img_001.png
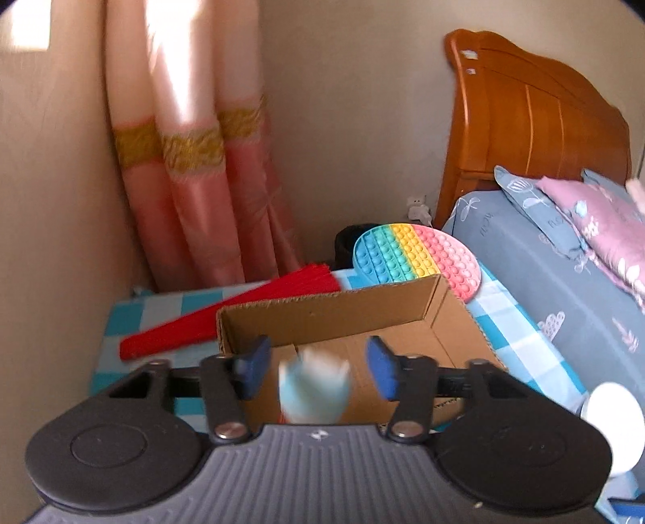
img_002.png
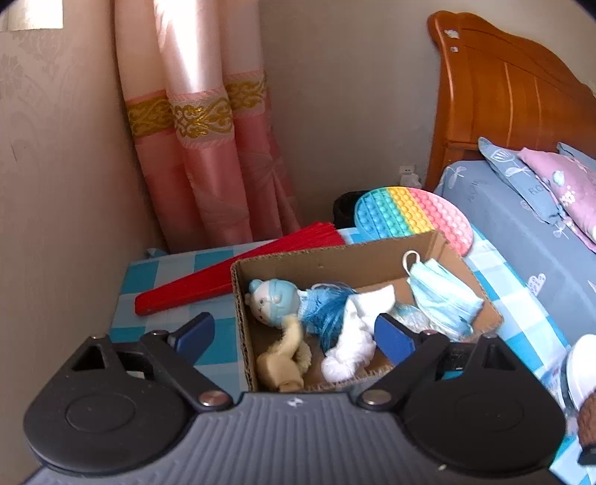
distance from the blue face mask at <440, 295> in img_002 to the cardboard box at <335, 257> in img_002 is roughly 11 centimetres
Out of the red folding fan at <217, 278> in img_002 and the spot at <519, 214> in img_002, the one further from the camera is the spot at <519, 214> in img_002.
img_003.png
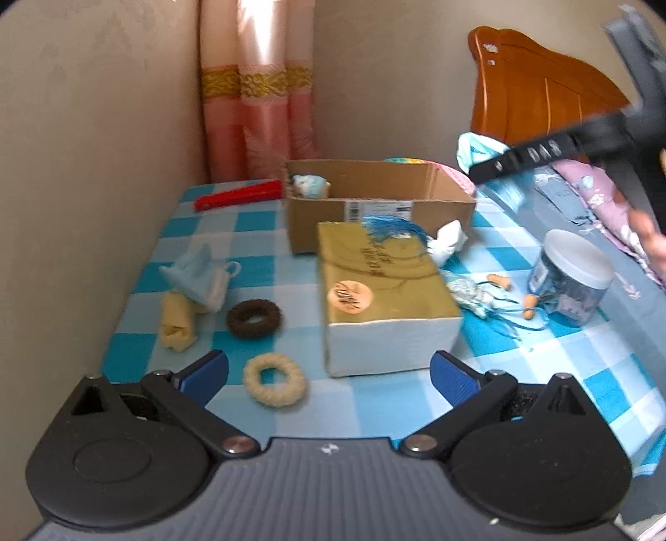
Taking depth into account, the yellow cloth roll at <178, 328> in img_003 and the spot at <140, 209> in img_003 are 18 centimetres apart.
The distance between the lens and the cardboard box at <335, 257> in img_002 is 28 centimetres.
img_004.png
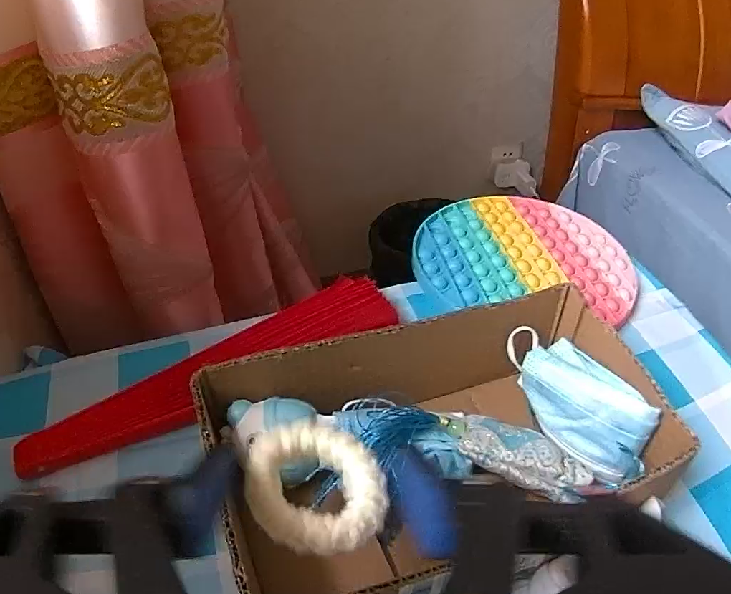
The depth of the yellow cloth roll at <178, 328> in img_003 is 24 centimetres.
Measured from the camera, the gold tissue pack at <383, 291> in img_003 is 21 centimetres away.
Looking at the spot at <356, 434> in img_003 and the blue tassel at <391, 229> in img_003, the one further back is the blue tassel at <391, 229> in img_003.
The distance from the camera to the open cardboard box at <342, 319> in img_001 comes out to 30 centimetres.
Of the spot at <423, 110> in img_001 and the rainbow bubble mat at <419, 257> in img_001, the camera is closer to the rainbow bubble mat at <419, 257> in img_001.
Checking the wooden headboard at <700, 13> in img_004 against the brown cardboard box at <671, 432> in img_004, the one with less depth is the brown cardboard box.
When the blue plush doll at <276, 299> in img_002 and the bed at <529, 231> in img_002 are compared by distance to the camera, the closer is the blue plush doll.
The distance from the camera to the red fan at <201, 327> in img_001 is 31 centimetres.
